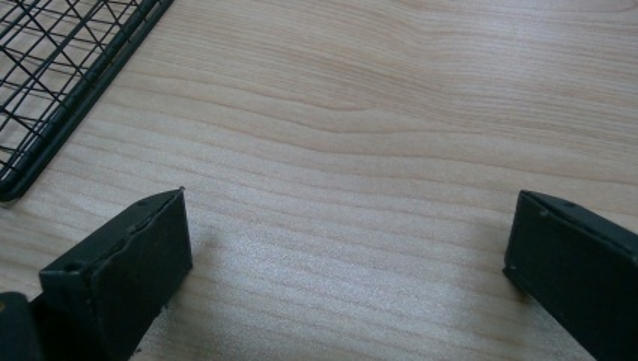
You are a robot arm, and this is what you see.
How far does the spot at pixel 200,23 lie from the point of view of this shot? (in centimetres) Use a full sentence. The z-distance from the camera to the spot at pixel 200,23 is 14.2 cm.
Give the depth of the spot at pixel 33,191 relative to the camera. (in centimetres) Use a full sentence. The spot at pixel 33,191 is at a depth of 10.6 cm.
Checking: how far is the spot at pixel 519,84 from my camera right now? (in centimetres) Use a full sentence. The spot at pixel 519,84 has a depth from the camera of 12.6 cm.
Check which of the spot at pixel 525,101 and the spot at pixel 422,220 is farther from the camera. Use a full sentence. Of the spot at pixel 525,101 and the spot at pixel 422,220, the one farther from the camera is the spot at pixel 525,101.
Depth to the spot at pixel 410,197, please. (in centimetres) Use a full sentence. From the viewpoint of this photo, the spot at pixel 410,197 is 10.5 cm away.
Based on this photo, what's the distance between the spot at pixel 410,197 and the spot at pixel 519,112? (in centimetres) Use a full sentence. distance from the spot at pixel 410,197 to the spot at pixel 519,112 is roughly 5.7 cm
what depth is the spot at pixel 519,112 at
(in centimetres) Use a full sentence. The camera sees the spot at pixel 519,112 at a depth of 12.0 cm.
